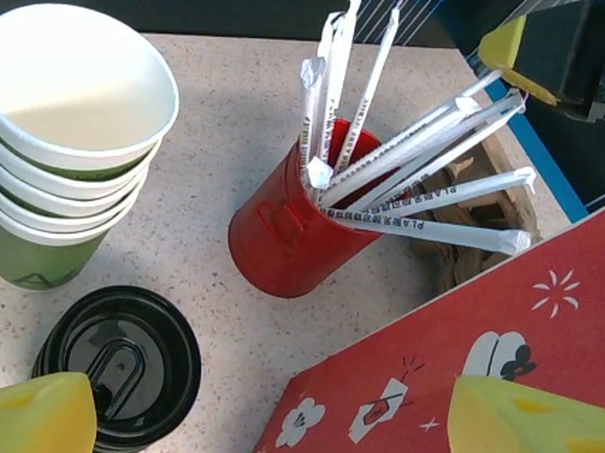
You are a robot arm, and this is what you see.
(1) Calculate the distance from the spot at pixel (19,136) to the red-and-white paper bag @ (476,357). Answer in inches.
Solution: ~8.3 in
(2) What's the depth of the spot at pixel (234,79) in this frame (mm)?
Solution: ~544 mm
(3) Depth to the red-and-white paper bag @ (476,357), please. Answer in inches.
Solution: ~9.7 in
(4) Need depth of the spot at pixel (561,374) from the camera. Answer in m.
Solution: ~0.197 m
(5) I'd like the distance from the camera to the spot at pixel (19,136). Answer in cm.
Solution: ~20.7 cm
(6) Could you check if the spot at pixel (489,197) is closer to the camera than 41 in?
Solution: Yep
